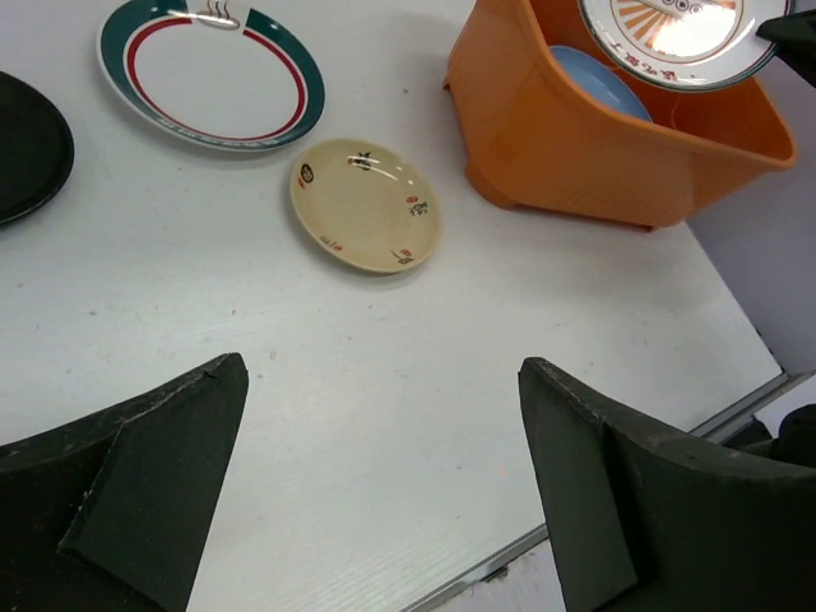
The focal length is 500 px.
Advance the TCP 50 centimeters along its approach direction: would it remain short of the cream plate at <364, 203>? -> No
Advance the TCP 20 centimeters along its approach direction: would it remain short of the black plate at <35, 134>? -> Yes
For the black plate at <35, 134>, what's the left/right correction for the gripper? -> 26.9 centimeters to the left
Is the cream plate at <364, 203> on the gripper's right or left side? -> Left
